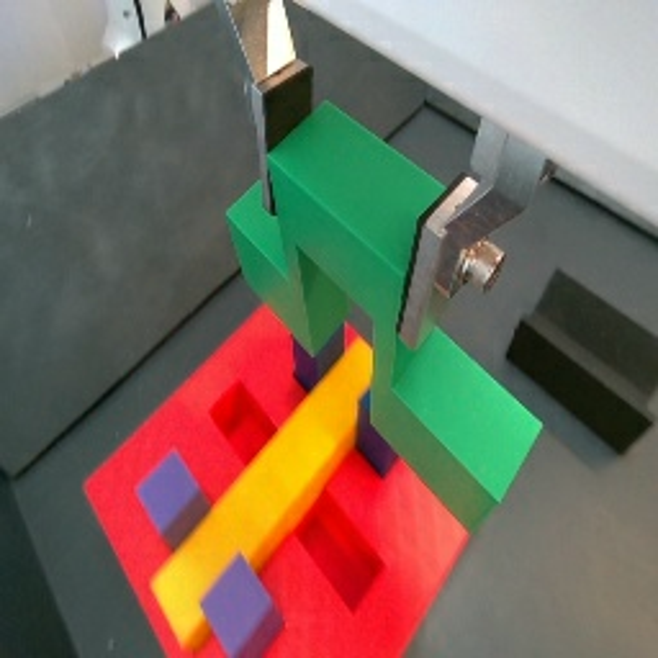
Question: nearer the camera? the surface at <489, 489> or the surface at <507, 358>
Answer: Checking the surface at <489, 489> against the surface at <507, 358>, the one with less depth is the surface at <489, 489>.

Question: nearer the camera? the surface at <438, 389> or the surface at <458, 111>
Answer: Checking the surface at <438, 389> against the surface at <458, 111>, the one with less depth is the surface at <438, 389>.

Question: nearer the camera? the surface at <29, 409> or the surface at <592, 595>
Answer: Checking the surface at <29, 409> against the surface at <592, 595>, the one with less depth is the surface at <592, 595>.

